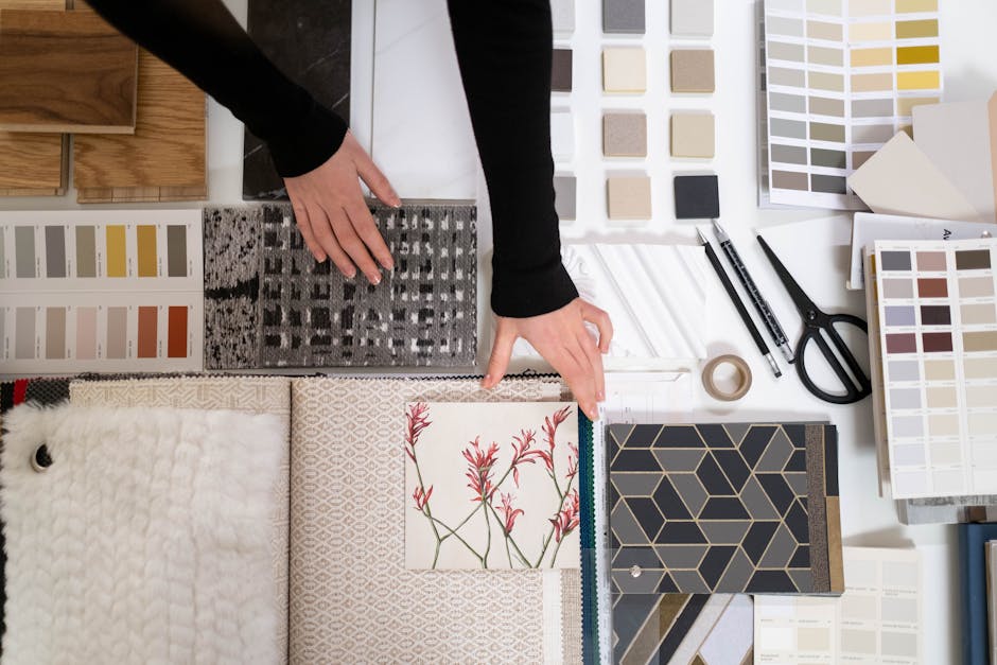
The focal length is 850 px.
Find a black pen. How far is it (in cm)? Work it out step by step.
Pixel: (738, 304)
Edge pixels: (697, 229), (779, 375)
Apparent size = sqrt((779 - 697)^2 + (375 - 229)^2) = 167 px
Actual size ≈ 16.9 cm
Depth = focal length * actual size / apparent size = 850 * 16.9 / 167 = 86.0 cm
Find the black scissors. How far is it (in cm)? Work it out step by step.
Pixel: (817, 335)
Edge pixels: (759, 235), (857, 401)
Apparent size = sqrt((857 - 759)^2 + (401 - 235)^2) = 193 px
Actual size ≈ 19.4 cm
Depth = focal length * actual size / apparent size = 850 * 19.4 / 193 = 85.4 cm
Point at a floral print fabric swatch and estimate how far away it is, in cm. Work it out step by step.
Pixel: (491, 485)
Edge pixels: (406, 480), (576, 491)
Apparent size = sqrt((576 - 406)^2 + (491 - 480)^2) = 170 px
Actual size ≈ 16.3 cm
Depth = focal length * actual size / apparent size = 850 * 16.3 / 170 = 81.5 cm
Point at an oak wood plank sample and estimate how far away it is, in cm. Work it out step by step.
Pixel: (150, 145)
Edge pixels: (102, 202), (196, 86)
Apparent size = sqrt((196 - 102)^2 + (202 - 86)^2) = 149 px
Actual size ≈ 15.1 cm
Depth = focal length * actual size / apparent size = 850 * 15.1 / 149 = 86.1 cm
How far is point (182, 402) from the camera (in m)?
0.78
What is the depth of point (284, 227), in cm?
85.5
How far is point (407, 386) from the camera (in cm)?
82.1
